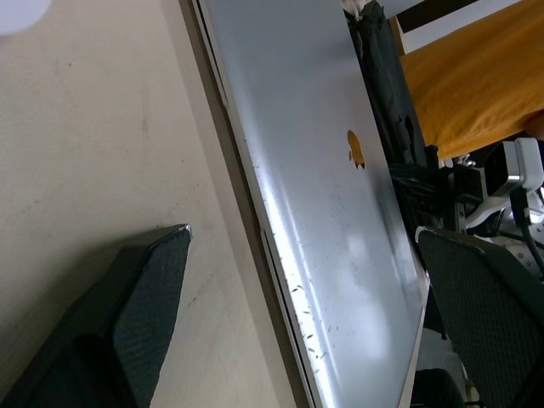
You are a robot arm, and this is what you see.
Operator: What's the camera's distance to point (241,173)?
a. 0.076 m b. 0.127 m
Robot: b. 0.127 m
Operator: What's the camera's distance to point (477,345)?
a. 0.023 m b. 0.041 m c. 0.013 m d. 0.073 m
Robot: d. 0.073 m
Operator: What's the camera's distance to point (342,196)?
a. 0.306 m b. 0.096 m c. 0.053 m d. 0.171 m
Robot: d. 0.171 m
